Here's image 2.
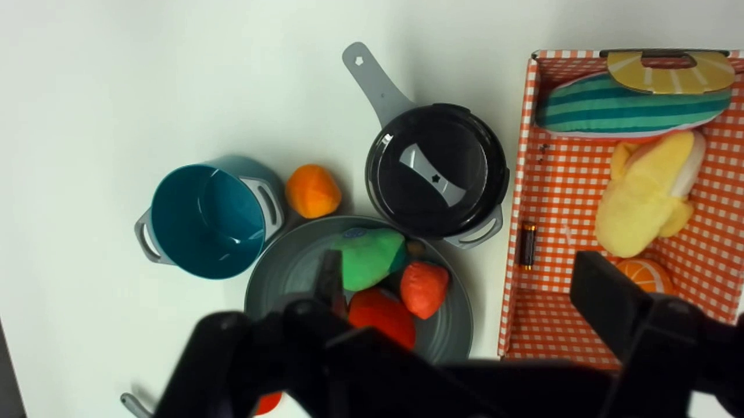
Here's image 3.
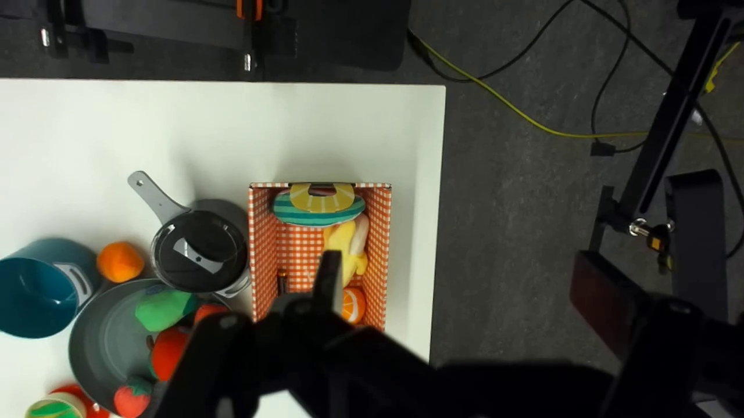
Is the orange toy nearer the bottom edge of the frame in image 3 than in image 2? Yes
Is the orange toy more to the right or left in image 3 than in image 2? Left
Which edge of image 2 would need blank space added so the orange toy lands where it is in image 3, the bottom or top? Top
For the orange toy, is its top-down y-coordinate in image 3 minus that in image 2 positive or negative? Positive
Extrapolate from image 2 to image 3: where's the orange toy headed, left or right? Left
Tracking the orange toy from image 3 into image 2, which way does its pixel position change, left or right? Right
